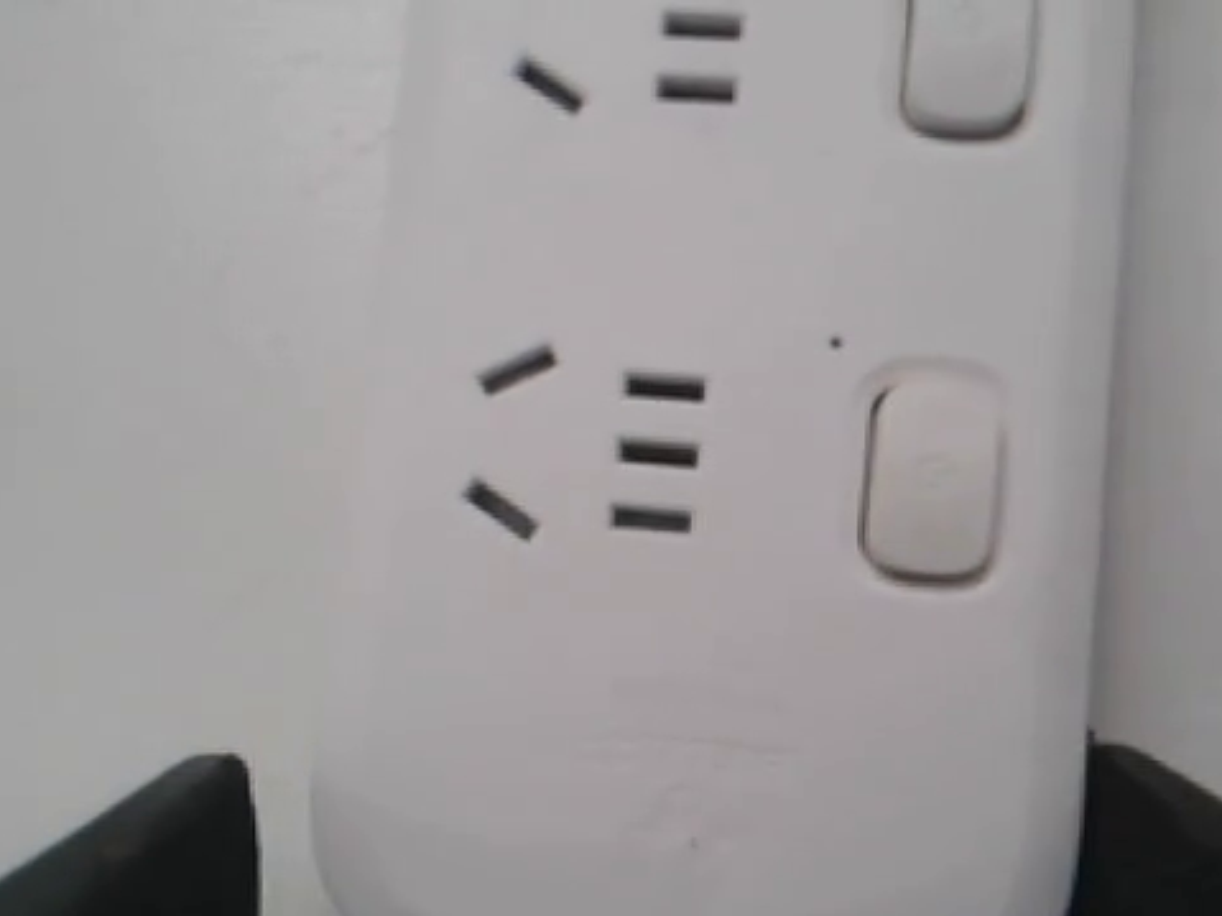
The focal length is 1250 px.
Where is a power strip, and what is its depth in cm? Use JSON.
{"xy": [710, 708], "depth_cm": 11.0}
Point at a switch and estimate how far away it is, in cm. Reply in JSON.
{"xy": [970, 52], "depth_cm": 11.8}
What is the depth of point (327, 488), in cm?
14.6
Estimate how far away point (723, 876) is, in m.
0.109
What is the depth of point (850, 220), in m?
0.116
